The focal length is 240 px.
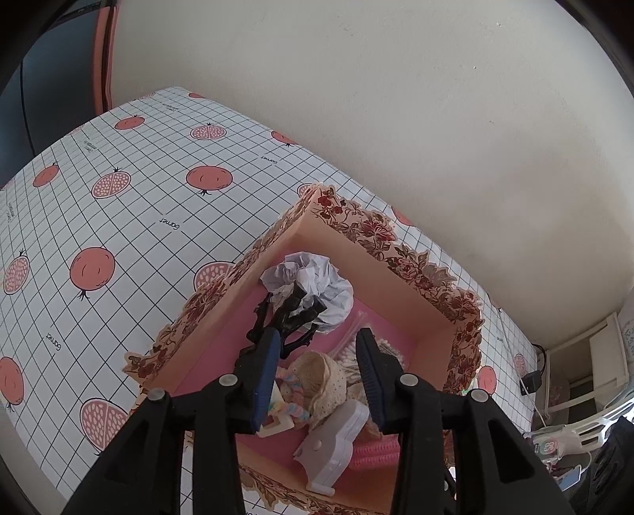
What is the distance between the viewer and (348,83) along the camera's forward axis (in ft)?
1.202

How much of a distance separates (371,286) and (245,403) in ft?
0.749

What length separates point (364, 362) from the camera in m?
0.100

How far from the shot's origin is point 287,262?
24.6cm

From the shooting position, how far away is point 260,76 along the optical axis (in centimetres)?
42.2

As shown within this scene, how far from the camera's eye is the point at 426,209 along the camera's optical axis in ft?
1.549

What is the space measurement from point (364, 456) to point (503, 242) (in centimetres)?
49.5

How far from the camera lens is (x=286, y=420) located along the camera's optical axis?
7.09 inches

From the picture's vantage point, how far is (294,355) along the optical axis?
237mm

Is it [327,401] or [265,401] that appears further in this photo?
[327,401]

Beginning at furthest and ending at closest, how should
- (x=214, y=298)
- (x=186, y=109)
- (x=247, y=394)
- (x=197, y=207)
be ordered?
(x=186, y=109) → (x=197, y=207) → (x=214, y=298) → (x=247, y=394)

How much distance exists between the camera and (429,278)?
23.5 centimetres

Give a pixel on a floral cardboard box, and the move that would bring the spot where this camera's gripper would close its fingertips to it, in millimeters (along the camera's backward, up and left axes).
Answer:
(400, 254), offset (-104, 53, -85)

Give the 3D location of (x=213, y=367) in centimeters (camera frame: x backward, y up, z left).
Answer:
(-20.9, -9.2, 10.0)

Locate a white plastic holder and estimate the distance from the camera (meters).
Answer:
[333, 444], 0.174 meters

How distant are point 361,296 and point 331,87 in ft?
1.360

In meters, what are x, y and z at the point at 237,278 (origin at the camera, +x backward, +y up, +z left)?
(-0.182, -0.005, 0.060)

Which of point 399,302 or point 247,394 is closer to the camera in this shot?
point 247,394
